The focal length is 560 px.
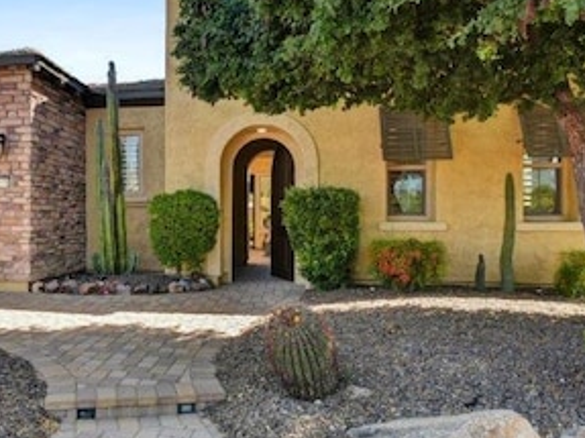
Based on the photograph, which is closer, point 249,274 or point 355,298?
point 355,298

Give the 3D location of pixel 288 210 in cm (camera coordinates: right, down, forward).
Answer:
(-16, -14, 1015)

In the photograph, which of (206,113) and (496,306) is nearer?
(496,306)

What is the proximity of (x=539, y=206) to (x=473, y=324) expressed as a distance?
5.39 metres

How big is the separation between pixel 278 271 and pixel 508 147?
16.2ft

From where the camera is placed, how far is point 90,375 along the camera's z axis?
187 inches

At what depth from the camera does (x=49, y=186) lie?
10318 mm

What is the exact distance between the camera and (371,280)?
1081 cm

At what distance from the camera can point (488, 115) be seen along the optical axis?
23.2 feet

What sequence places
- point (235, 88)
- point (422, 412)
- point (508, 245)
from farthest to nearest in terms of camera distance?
point (508, 245) > point (235, 88) > point (422, 412)

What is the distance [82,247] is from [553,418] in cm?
992

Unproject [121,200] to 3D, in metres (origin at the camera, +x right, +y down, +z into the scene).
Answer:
(-3.49, -0.37, 10.93)

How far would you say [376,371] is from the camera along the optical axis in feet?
16.8

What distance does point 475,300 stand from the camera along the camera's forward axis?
29.3 feet

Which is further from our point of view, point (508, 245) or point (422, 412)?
point (508, 245)

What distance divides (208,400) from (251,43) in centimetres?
400

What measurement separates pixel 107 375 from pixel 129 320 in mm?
2583

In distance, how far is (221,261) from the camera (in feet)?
36.0

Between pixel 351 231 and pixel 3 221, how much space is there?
20.5ft

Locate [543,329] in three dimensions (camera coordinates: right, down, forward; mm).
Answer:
(2613, 1206, 6833)

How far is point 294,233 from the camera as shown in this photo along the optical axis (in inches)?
400

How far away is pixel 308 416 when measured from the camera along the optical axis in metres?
4.19

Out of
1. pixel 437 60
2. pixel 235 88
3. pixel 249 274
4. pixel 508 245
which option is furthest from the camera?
pixel 249 274
